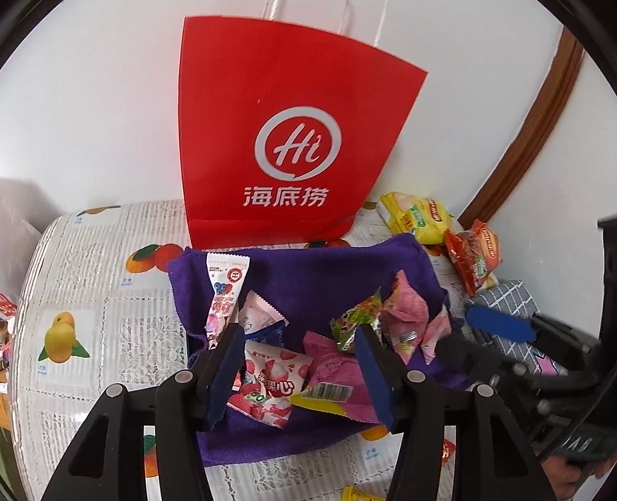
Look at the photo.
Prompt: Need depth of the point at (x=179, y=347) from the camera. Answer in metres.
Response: 0.216 metres

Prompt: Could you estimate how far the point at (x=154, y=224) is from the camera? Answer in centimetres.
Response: 31.2 centimetres

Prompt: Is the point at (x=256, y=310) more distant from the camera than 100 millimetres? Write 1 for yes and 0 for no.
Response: 1

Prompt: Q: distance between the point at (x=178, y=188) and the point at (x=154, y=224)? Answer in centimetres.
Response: 6.9 centimetres

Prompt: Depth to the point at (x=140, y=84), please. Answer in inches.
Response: 7.8 inches

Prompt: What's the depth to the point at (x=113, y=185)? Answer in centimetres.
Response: 28.9 centimetres

